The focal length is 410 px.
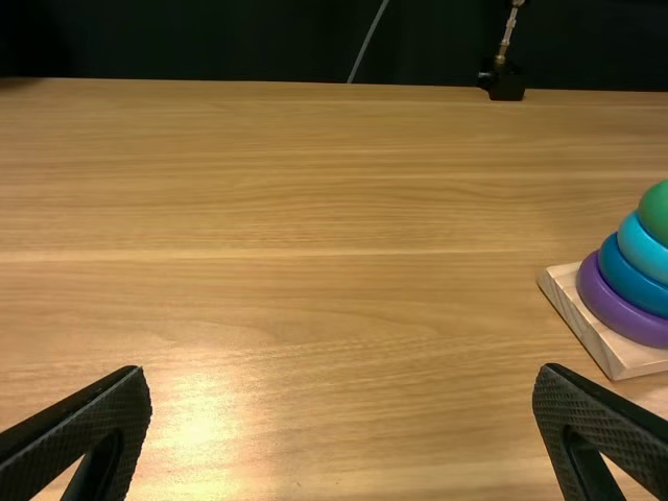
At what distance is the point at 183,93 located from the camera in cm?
52.9

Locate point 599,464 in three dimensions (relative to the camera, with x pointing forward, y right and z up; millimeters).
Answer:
(64, 42, -35)

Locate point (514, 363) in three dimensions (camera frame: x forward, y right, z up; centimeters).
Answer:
(24.7, 10.7, -7.0)

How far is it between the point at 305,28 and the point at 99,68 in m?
0.28

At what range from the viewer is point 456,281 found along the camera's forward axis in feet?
0.98

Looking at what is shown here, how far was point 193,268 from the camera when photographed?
295mm

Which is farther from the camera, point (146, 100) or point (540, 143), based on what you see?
point (146, 100)

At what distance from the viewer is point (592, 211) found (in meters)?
0.37

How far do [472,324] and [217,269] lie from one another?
18.1 cm

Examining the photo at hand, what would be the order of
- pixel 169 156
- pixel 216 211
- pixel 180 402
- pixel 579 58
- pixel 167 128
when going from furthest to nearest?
1. pixel 579 58
2. pixel 167 128
3. pixel 169 156
4. pixel 216 211
5. pixel 180 402

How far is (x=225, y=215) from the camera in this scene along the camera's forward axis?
1.126 ft

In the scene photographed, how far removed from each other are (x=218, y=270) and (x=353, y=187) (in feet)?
0.50

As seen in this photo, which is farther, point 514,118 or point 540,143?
point 514,118

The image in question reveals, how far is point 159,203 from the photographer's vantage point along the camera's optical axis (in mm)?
351

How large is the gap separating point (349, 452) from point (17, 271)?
25.9 cm

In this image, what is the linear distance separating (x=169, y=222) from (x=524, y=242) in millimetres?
291

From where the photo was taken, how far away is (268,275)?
294 millimetres

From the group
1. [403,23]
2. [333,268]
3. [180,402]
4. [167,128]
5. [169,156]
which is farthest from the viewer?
[403,23]

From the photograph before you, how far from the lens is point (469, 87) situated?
59.4cm

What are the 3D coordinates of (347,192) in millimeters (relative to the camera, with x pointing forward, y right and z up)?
(376, 9, 51)

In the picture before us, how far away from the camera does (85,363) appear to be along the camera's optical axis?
0.23m

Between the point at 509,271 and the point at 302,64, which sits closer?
the point at 509,271

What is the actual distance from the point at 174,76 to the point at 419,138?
34.8cm
